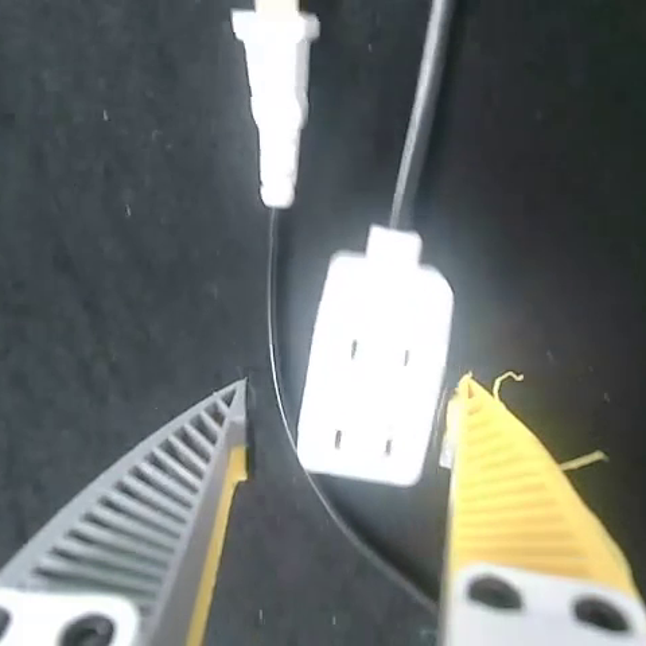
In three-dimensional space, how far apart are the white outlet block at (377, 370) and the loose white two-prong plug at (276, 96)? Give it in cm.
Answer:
Somewhere around 5.9 cm.
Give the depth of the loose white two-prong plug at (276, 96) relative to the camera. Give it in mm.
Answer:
Roughly 121 mm from the viewpoint.
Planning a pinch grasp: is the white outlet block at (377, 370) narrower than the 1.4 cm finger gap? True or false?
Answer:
false
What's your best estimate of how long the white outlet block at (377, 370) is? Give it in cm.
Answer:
5.6 cm.
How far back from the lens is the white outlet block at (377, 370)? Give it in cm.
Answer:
Maybe 13.0 cm.
